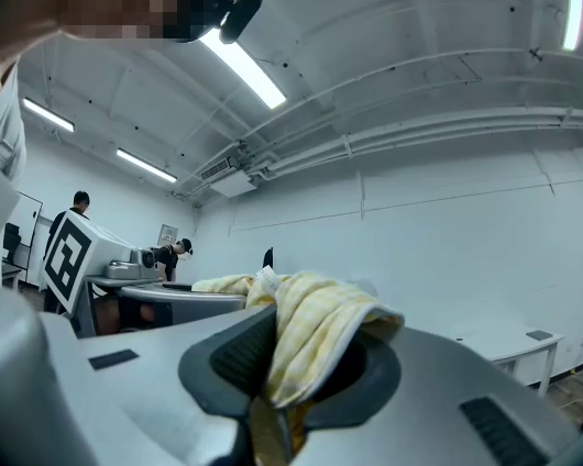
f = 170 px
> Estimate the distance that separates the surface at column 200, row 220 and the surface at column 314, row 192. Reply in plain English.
The surface at column 314, row 192 lies at a distance from the surface at column 200, row 220 of about 3.23 m.
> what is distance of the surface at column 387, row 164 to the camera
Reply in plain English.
The distance between the lens and the surface at column 387, row 164 is 1.73 m.
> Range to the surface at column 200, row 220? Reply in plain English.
In camera coordinates, the surface at column 200, row 220 has a depth of 4.02 m.
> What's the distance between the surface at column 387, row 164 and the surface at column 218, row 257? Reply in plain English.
The straight-line distance between the surface at column 387, row 164 and the surface at column 218, row 257 is 3.24 m.
